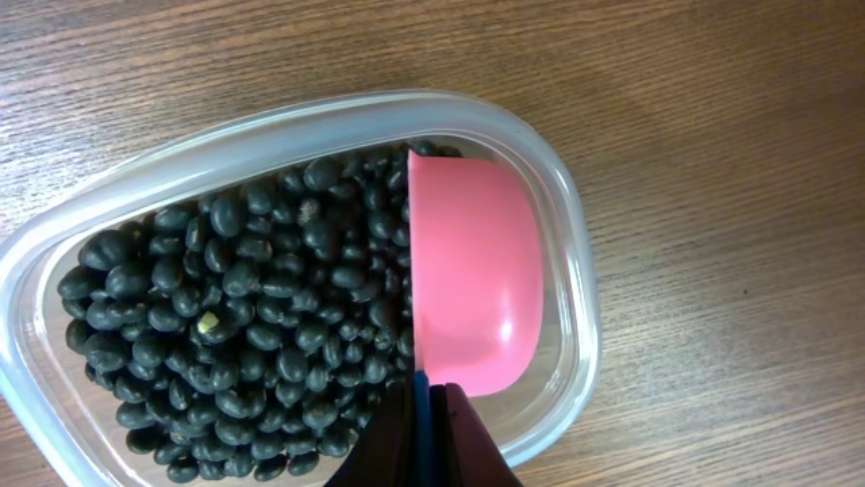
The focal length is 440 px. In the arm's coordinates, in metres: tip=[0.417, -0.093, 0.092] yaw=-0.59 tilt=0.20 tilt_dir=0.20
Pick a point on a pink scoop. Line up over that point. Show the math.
Pink scoop: at (473, 277)
Going straight down, the gripper lands at: (416, 354)
Error right in the image ≈ 0.015 m
Error up in the image ≈ 0.019 m
Image right, in the arm's axes = (cos(yaw), sin(yaw)) = (cos(-0.59), sin(-0.59)) = (0.831, -0.556)
Image up, in the arm's axes = (-sin(yaw), cos(yaw)) = (0.556, 0.831)
Move = error right × image right + error up × image up = 0.015 × (0.831, -0.556) + 0.019 × (0.556, 0.831) = (0.023, 0.007) m
Target = tip + move = (0.417, -0.093) + (0.023, 0.007) = (0.440, -0.086) m
Length of the move = √(0.023² + 0.007²) = 0.024 m
Lined up before the move (within 0.02 m)? 0.024 ≥ 0.02, so no
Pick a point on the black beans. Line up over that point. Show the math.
Black beans: at (230, 325)
Going straight down, the gripper lands at: (416, 354)
Error right in the image ≈ -0.052 m
Error up in the image ≈ 0.002 m
Image right, in the arm's axes = (cos(yaw), sin(yaw)) = (cos(-0.59), sin(-0.59)) = (0.831, -0.556)
Image up, in the arm's axes = (-sin(yaw), cos(yaw)) = (0.556, 0.831)
Move = error right × image right + error up × image up = -0.052 × (0.831, -0.556) + 0.002 × (0.556, 0.831) = (-0.042, 0.031) m
Target = tip + move = (0.417, -0.093) + (-0.042, 0.031) = (0.375, -0.062) m
Length of the move = √((-0.042)² + 0.031²) = 0.052 m
Lined up before the move (within 0.02 m)? 0.052 ≥ 0.02, so no
